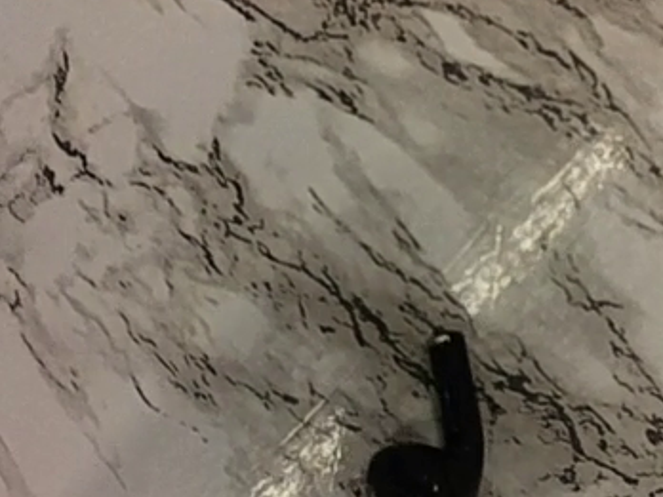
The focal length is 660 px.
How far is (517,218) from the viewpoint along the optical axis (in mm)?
107

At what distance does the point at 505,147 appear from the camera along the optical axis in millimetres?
109

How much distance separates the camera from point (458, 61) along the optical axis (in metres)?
0.112

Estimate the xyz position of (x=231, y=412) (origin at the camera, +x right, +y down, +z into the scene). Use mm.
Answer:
(-17, 27, 108)

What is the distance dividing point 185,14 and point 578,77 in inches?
2.94

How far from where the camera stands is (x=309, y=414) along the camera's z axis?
10.7 cm

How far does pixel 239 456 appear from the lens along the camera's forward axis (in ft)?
0.351

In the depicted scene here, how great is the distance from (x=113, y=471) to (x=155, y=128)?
0.203 feet

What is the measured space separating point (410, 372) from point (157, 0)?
0.085 metres

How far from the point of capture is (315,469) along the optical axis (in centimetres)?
10.5

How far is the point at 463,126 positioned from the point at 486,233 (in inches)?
0.75

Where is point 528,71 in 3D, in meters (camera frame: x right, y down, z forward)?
(0.035, -0.032, 0.110)

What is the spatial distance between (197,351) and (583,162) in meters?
0.074

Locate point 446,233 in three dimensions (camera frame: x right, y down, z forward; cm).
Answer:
(1.9, -0.3, 10.8)

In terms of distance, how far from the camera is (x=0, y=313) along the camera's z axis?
11.6 cm

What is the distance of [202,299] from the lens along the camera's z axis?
0.366 feet

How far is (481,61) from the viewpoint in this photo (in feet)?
0.366
